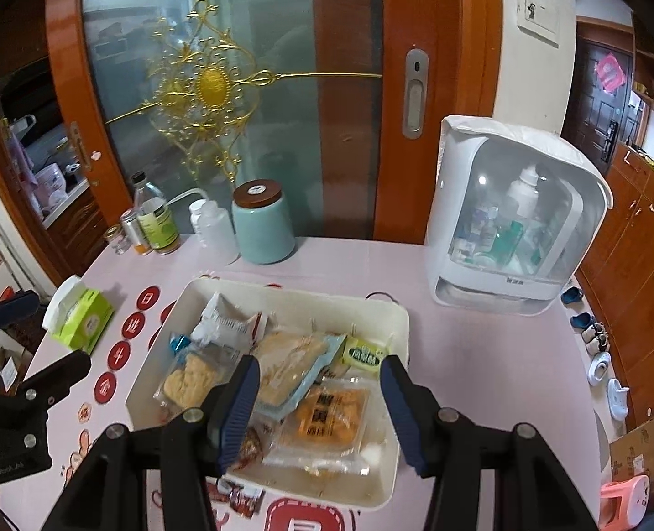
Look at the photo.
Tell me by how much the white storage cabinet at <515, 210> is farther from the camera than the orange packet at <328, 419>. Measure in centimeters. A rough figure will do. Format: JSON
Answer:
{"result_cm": 7}
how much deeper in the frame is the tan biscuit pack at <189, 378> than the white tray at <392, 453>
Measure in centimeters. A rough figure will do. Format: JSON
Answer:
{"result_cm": 8}
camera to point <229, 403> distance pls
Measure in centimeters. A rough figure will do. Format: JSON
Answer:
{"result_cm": 8}
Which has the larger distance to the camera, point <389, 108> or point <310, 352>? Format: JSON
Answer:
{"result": "point <389, 108>"}
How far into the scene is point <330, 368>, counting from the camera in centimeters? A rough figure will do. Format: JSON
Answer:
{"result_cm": 33}
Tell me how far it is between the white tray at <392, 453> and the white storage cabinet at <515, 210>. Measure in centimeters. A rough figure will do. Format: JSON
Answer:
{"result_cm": 34}
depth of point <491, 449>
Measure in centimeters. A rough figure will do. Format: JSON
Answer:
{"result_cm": 6}
